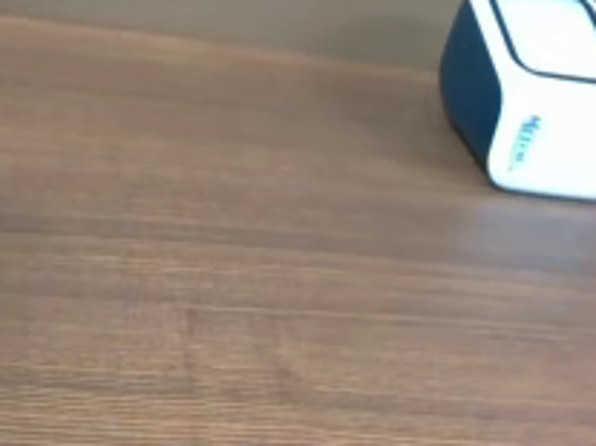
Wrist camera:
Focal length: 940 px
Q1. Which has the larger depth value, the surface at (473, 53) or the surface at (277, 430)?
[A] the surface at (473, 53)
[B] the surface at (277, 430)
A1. A

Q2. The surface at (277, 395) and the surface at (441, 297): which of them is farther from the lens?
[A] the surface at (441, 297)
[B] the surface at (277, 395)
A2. A

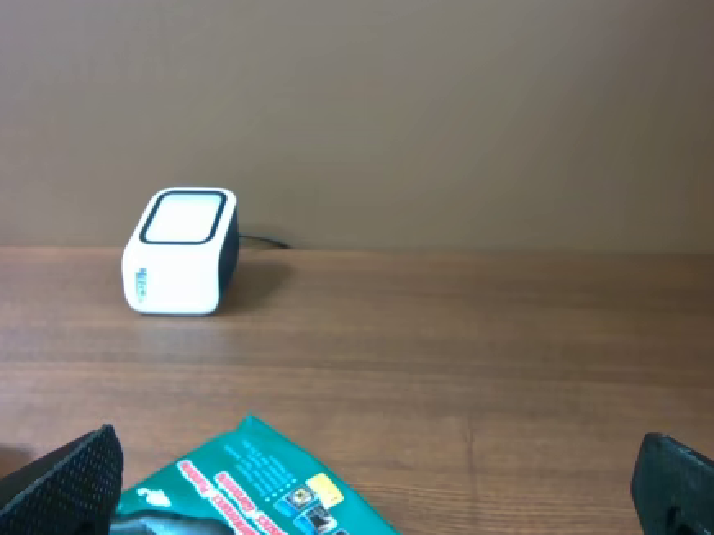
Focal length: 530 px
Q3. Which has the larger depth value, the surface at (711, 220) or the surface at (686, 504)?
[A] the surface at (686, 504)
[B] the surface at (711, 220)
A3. B

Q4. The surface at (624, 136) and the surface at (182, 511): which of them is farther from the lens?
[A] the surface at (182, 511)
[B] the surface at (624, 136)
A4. B

